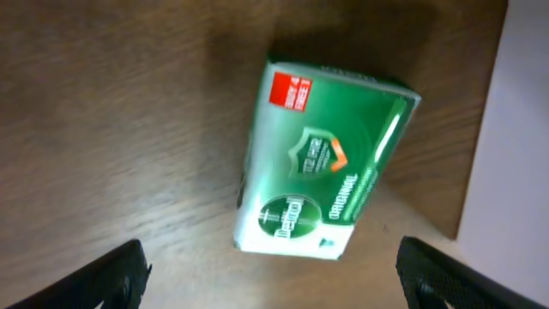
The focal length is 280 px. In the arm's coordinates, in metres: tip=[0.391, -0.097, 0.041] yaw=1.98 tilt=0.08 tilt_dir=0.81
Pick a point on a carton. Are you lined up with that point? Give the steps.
Carton: pixel (322, 163)
Going straight down, the gripper lands at: (272, 208)
Offset right in the picture: about 0.018 m
Offset up in the picture: about 0.022 m
Picture right, in the arm's axes = (cos(yaw), sin(yaw)) = (cos(1.98), sin(1.98)) = (-0.398, 0.917)
Picture up, in the arm's axes = (-sin(yaw), cos(yaw)) = (-0.917, -0.398)
Move = offset right * picture right + offset up * picture up = 0.018 * (-0.398, 0.917) + 0.022 * (-0.917, -0.398) = (-0.027, 0.008) m
New position = tip + move = (0.391, -0.097) + (-0.027, 0.008) = (0.364, -0.089) m
Distance to move = sqrt((-0.027)^2 + 0.008^2) = 0.028 m
Lined up (within 0.02 m)? 0.028 >= 0.02, so no
